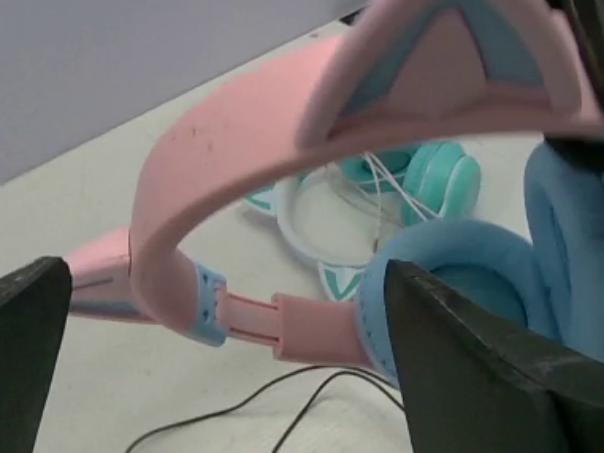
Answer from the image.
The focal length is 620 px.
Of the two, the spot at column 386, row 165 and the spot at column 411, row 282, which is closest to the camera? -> the spot at column 411, row 282
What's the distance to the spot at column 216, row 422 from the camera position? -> around 49.1 cm
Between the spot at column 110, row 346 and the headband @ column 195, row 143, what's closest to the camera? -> the headband @ column 195, row 143
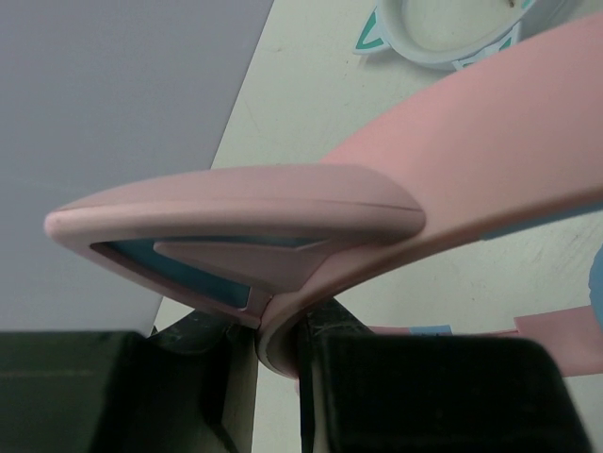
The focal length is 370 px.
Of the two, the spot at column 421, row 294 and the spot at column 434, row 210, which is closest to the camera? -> the spot at column 434, row 210
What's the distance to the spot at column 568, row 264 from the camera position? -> around 24.5 cm
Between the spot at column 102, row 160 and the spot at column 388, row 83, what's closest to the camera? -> the spot at column 388, row 83
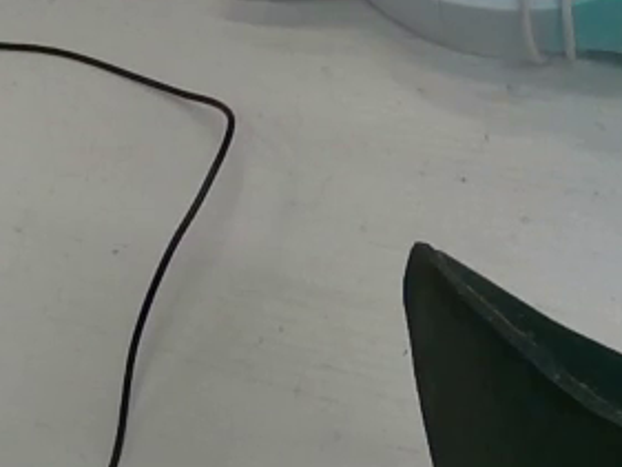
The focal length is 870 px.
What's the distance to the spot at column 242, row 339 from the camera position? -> around 29.4 cm
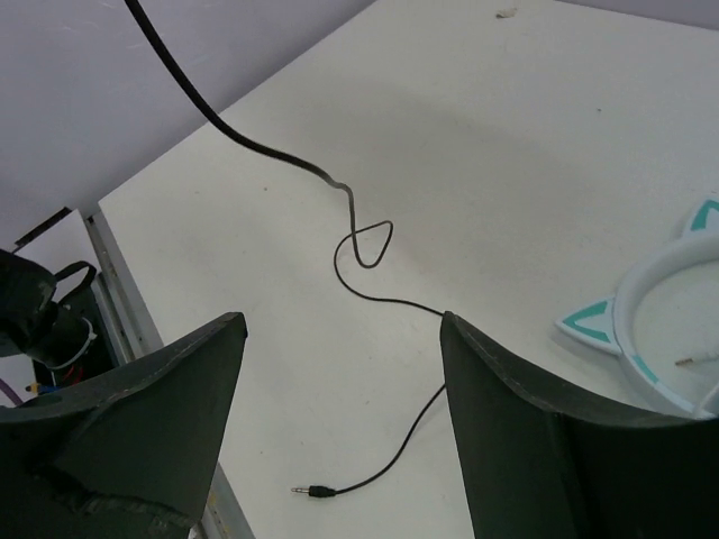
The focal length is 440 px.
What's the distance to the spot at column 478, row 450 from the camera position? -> around 10.5 cm
